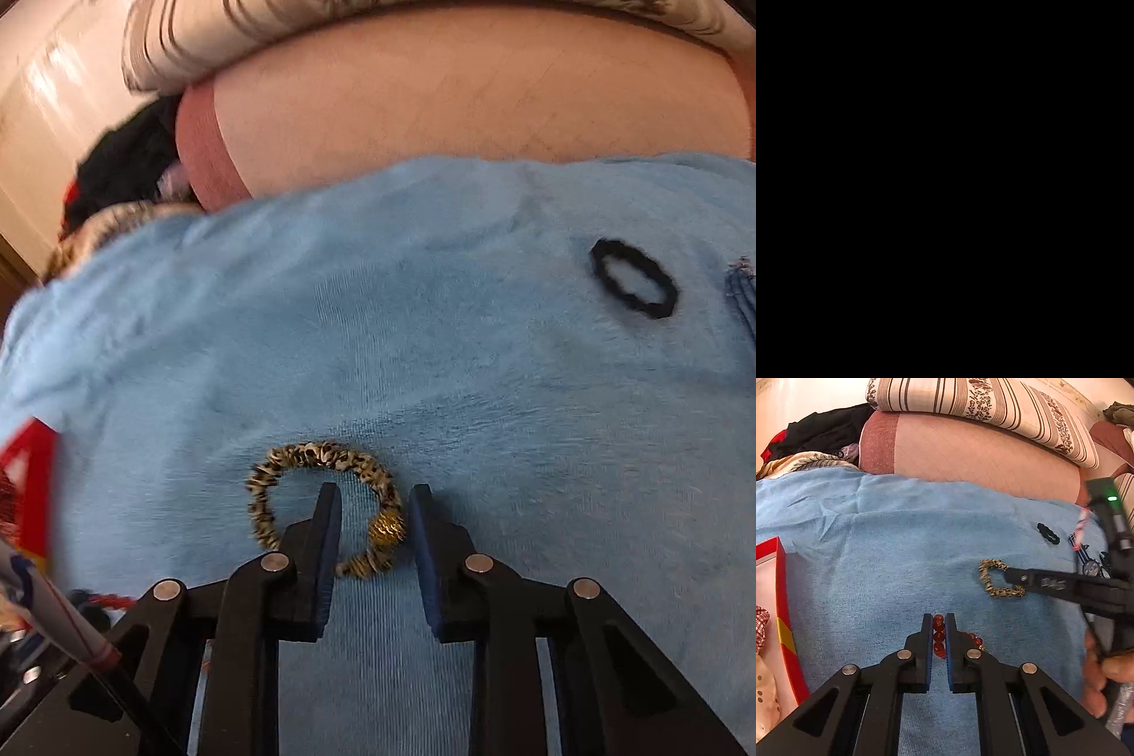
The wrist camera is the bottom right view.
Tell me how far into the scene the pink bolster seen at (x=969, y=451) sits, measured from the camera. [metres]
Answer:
0.385 metres
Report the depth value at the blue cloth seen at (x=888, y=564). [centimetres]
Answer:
19.4 centimetres
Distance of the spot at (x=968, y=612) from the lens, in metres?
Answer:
0.175 metres
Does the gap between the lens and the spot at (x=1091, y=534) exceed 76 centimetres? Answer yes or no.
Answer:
No
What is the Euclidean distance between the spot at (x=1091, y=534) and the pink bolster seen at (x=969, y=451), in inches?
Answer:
16.3 inches
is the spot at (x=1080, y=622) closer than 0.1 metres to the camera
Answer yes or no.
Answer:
No
